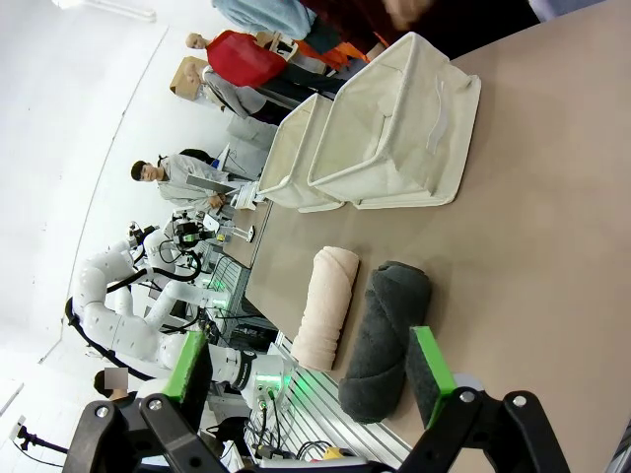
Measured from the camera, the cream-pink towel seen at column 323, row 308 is 59 cm away.
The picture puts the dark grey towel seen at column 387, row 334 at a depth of 42 cm.
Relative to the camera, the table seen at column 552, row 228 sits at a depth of 31 cm.
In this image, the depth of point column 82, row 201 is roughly 394 cm.
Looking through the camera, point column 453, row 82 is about 47 cm away.
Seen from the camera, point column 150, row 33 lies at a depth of 401 cm.
